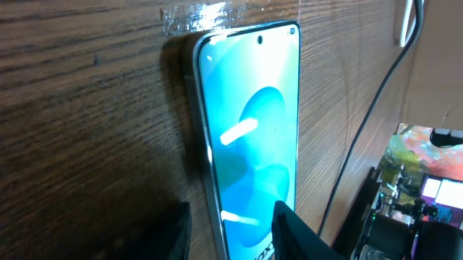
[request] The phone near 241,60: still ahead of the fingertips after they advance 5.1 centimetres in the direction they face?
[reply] No.
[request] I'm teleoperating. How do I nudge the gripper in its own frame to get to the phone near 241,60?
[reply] Right by 0.5 centimetres, up by 5.7 centimetres, forward by 2.2 centimetres.
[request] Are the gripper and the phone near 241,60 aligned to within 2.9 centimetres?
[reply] No.
